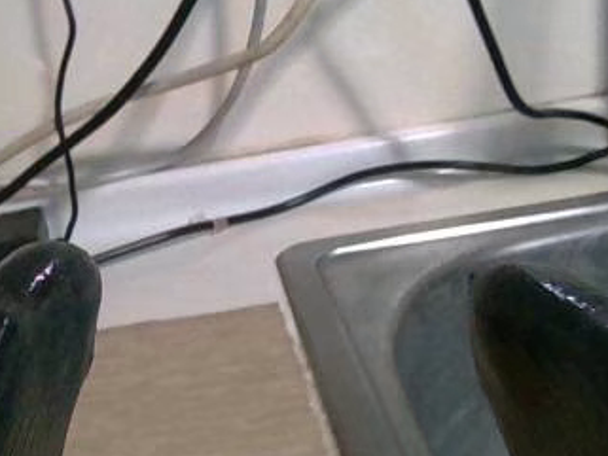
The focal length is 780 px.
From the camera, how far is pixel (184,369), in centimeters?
34.4 centimeters.
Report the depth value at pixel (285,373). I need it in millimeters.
About 334 millimeters.
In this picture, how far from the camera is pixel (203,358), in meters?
Maybe 0.351 meters.
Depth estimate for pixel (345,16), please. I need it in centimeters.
It's 47.3 centimeters away.
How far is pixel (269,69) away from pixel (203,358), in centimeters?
I'd say 20.5 centimeters.
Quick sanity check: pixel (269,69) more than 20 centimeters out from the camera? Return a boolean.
true
